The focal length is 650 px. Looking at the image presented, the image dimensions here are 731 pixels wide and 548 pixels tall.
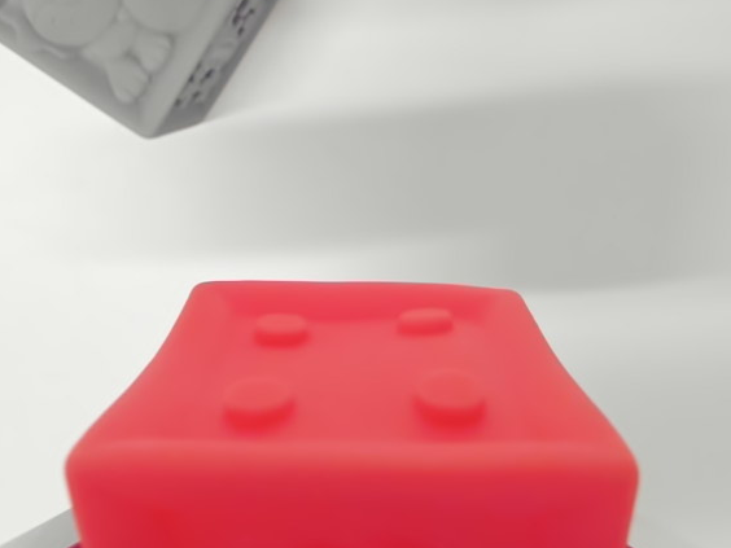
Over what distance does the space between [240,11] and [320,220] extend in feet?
0.24

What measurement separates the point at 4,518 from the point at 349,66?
0.22 meters

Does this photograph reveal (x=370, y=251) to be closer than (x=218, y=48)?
No

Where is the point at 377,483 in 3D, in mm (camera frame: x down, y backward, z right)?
(22, -67, 1)

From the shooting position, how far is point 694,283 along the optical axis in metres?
0.23

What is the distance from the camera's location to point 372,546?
0.07 metres

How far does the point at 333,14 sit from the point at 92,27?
0.243 feet

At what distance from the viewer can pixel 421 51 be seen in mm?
207

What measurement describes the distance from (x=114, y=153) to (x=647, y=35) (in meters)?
0.17

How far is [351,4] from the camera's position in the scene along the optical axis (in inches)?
8.00

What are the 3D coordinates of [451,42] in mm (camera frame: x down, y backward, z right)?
(-72, -206, 27)

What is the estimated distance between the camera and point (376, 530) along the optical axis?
0.226ft

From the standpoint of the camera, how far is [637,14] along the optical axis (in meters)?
0.20

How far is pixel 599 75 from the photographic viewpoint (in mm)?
208

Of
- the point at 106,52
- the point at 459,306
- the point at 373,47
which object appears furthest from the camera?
the point at 373,47

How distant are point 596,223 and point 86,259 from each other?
0.573 feet

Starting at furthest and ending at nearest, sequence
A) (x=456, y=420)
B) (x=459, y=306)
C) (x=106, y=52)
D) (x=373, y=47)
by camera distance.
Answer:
(x=373, y=47)
(x=106, y=52)
(x=459, y=306)
(x=456, y=420)

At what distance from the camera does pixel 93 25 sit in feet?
0.52

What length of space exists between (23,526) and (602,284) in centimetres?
23.9

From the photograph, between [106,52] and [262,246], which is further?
[262,246]

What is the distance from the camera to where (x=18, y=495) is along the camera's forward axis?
256 millimetres

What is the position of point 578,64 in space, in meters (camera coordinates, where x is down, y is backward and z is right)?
(-0.066, -0.208, 0.067)

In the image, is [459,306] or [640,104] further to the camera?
[640,104]
